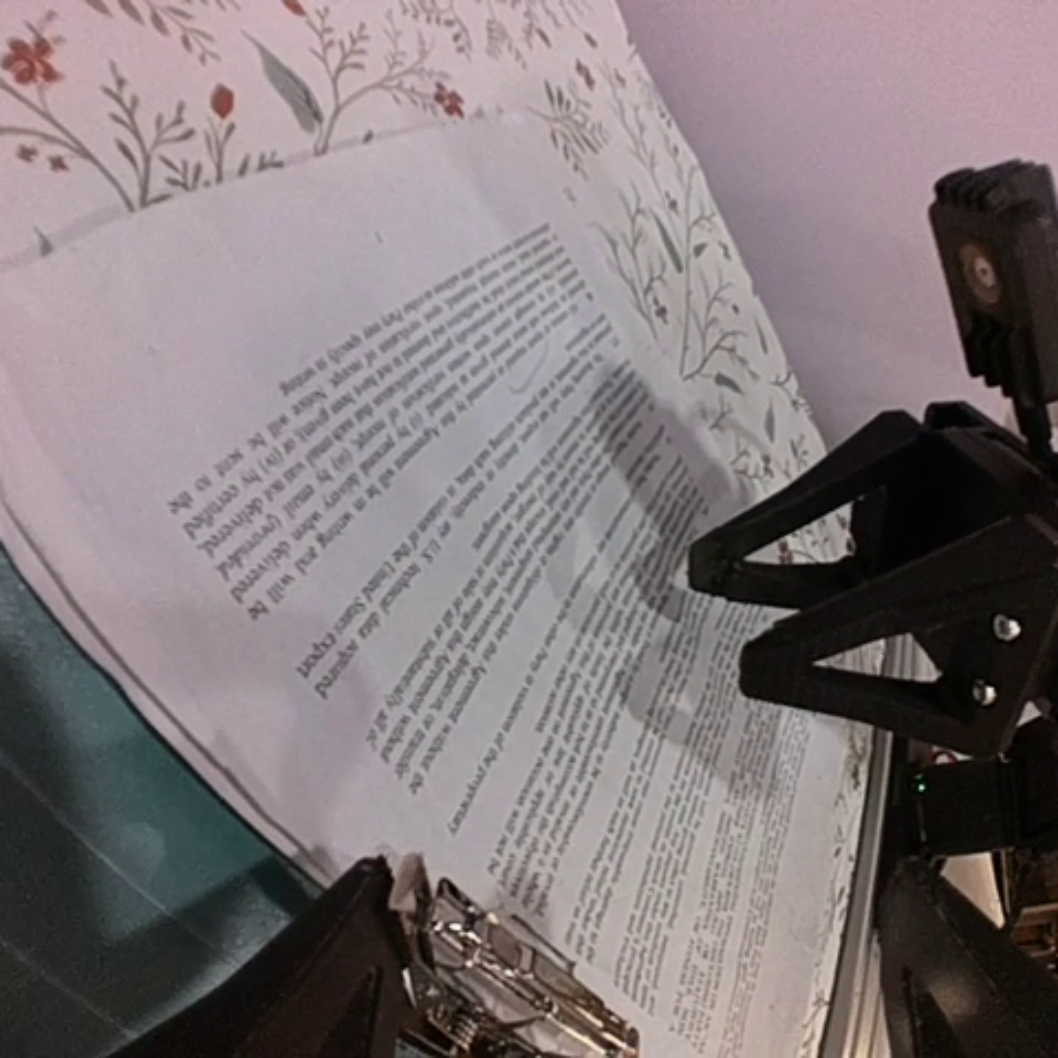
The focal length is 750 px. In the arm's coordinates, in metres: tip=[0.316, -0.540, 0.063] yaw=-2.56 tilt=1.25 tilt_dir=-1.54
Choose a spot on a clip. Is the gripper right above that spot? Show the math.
Clip: at (503, 979)
Spot straight below the gripper: (419, 894)
Gap right in the picture ~ 0.023 m
Gap up in the picture ~ -0.016 m
Picture right, in the arm's axes = (cos(yaw), sin(yaw)) = (cos(-2.56), sin(-2.56)) = (-0.836, -0.549)
Picture up, in the arm's axes = (-sin(yaw), cos(yaw)) = (0.549, -0.836)
Move = gap right * picture right + gap up * picture up = 0.023 * (-0.836, -0.549) + (-0.016) * (0.549, -0.836) = (-0.028, 0.001) m
New position = tip + move = (0.316, -0.540) + (-0.028, 0.001) = (0.288, -0.539) m
Length of the move = sqrt((-0.028)**2 + 0.001**2) = 0.028 m
Lined up (within 0.02 m)? 0.028 >= 0.02, so no
